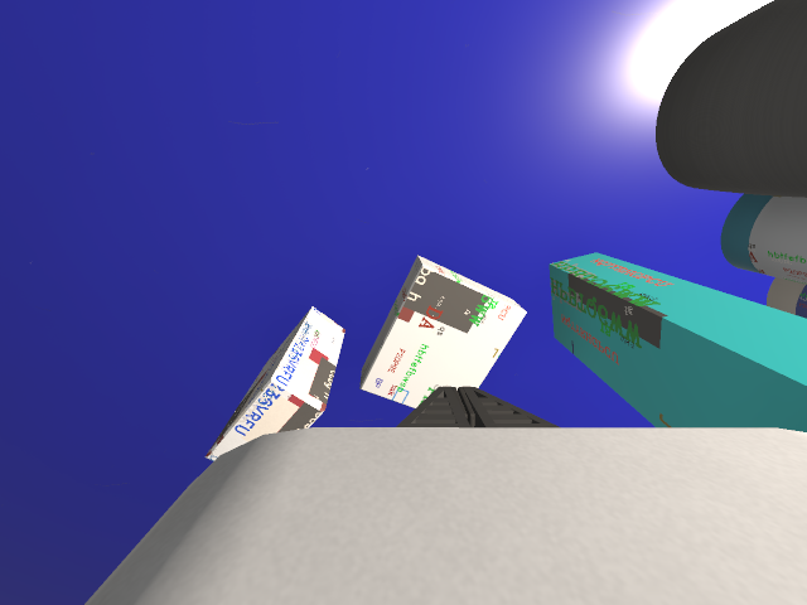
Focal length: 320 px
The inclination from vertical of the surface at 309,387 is 0°.
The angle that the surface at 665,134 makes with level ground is 84°.
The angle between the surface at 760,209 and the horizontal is 89°.
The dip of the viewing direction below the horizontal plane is 69°.
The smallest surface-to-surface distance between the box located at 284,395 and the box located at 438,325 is 2 centimeters.
